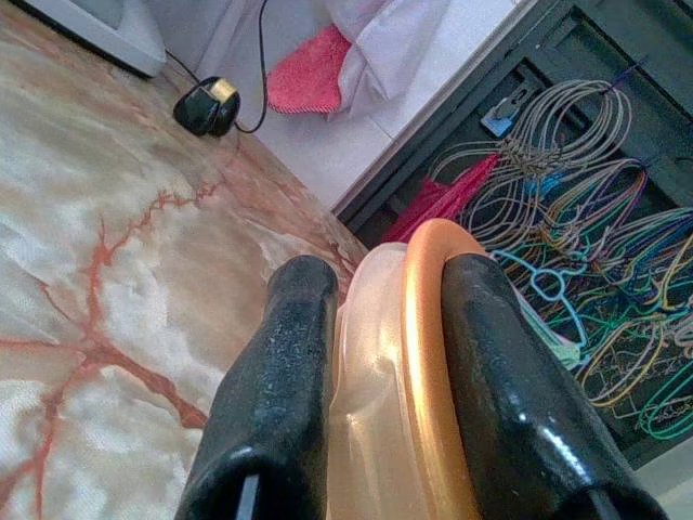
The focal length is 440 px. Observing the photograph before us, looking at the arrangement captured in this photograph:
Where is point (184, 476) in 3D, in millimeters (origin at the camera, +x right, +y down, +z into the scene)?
(-78, 103, 206)

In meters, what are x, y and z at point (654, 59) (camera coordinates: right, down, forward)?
(0.545, -0.359, 0.777)

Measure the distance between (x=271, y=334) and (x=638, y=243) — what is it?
893 mm

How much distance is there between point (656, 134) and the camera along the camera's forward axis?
789 millimetres

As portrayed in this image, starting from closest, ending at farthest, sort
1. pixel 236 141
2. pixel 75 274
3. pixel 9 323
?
pixel 9 323 → pixel 75 274 → pixel 236 141

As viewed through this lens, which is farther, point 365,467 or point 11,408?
point 11,408

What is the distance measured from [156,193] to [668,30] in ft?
2.952

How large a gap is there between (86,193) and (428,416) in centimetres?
32.3

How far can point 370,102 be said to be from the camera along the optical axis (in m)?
0.755

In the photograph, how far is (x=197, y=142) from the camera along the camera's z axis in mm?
541

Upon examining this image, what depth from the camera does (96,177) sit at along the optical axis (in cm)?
33.4

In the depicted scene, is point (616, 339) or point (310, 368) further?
point (616, 339)

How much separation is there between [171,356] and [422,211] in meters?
0.600

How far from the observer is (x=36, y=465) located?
167 mm

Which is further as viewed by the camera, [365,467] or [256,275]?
[256,275]

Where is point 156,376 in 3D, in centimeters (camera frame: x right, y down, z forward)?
(-10.6, 6.4, 23.8)

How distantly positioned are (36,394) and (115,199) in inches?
7.19

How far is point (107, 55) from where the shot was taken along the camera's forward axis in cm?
51.5

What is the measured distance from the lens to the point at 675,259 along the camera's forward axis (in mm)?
768

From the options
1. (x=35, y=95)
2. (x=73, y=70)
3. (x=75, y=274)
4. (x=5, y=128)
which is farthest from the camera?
(x=73, y=70)

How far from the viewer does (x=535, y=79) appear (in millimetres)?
816

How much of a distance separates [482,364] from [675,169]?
942mm

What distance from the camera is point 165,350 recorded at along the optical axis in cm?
25.7
